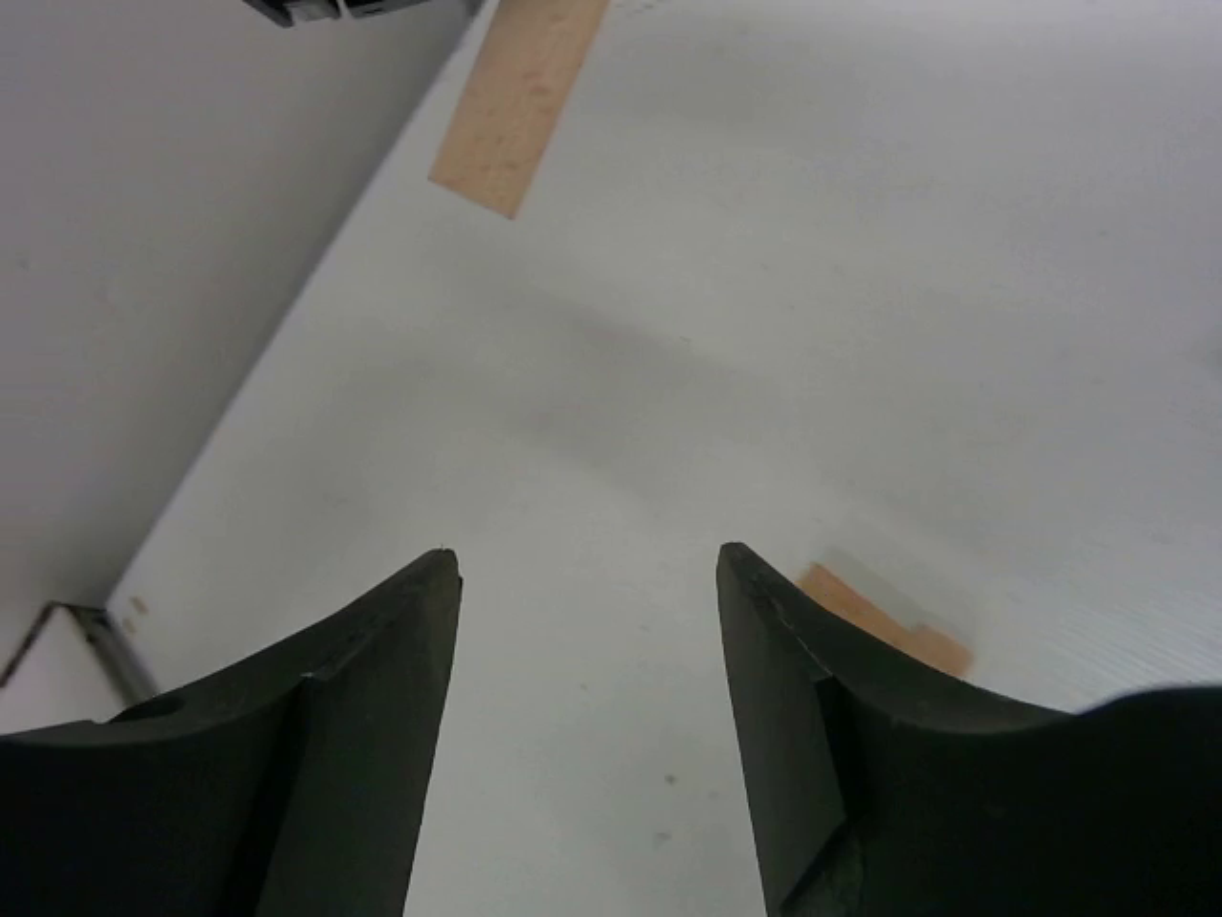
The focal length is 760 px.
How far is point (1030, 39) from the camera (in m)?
0.421
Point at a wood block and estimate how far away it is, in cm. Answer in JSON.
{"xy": [537, 42], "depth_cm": 18.7}
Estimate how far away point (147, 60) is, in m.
0.599
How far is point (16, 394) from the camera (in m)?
0.627
